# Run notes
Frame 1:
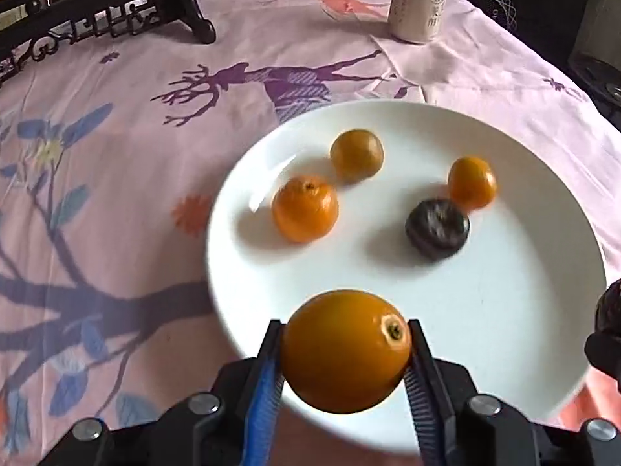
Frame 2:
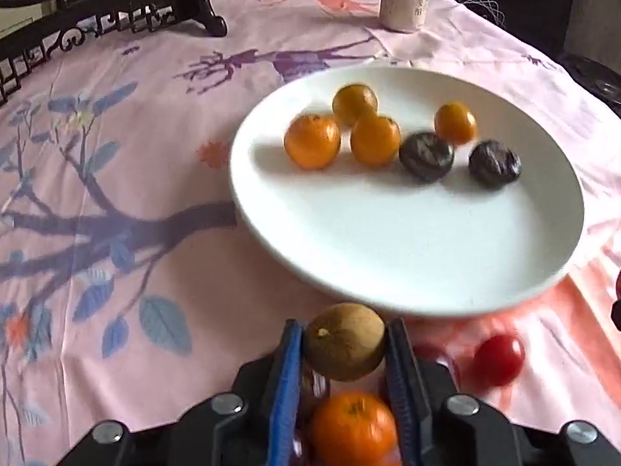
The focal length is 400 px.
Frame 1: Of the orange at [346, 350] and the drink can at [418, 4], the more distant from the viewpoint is the drink can.
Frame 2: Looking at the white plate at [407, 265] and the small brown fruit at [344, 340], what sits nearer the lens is the small brown fruit.
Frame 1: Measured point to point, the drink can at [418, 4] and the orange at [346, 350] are 430 millimeters apart.
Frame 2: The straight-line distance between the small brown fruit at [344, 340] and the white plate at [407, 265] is 135 millimeters.
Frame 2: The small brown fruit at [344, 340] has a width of 23 millimeters.
